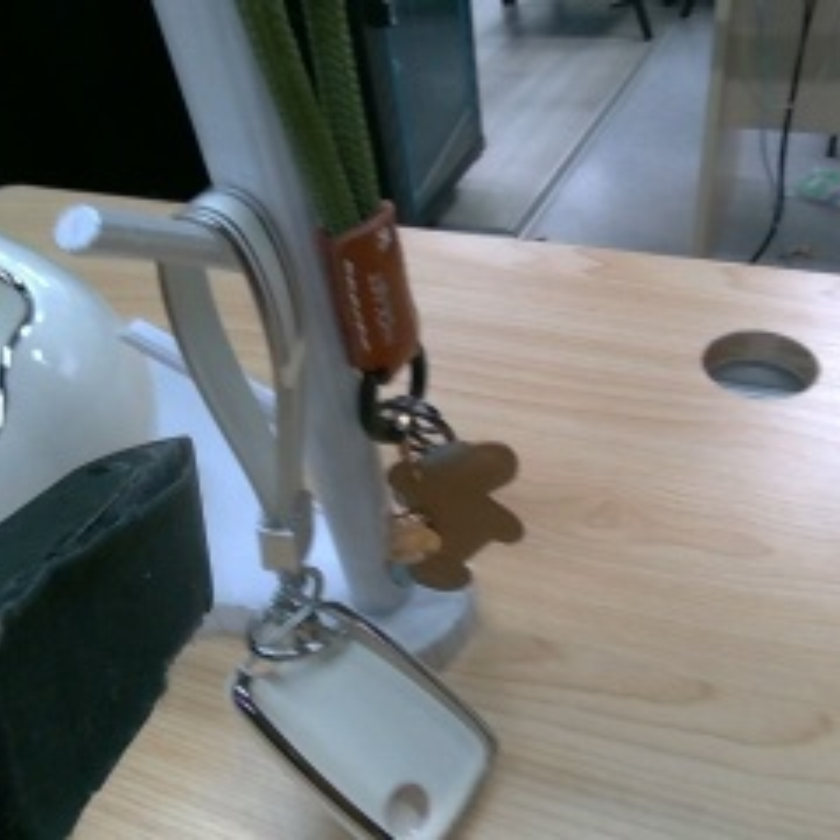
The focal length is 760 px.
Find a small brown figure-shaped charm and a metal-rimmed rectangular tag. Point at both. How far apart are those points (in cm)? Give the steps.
Small brown figure-shaped charm: at (442, 481), depth ≈ 20.4 cm
Metal-rimmed rectangular tag: at (351, 708), depth ≈ 19.0 cm
Offset across the image ≈ 6.0 cm
Depth offset = 20.4 − 19.0 = 1.4 cm
Straight-line distance = √(offset across the image² + depth offset²) = √(6.0² + 1.4²) = 6.2 cm
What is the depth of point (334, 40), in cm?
13.9
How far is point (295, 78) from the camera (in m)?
0.13
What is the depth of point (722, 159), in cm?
143.2
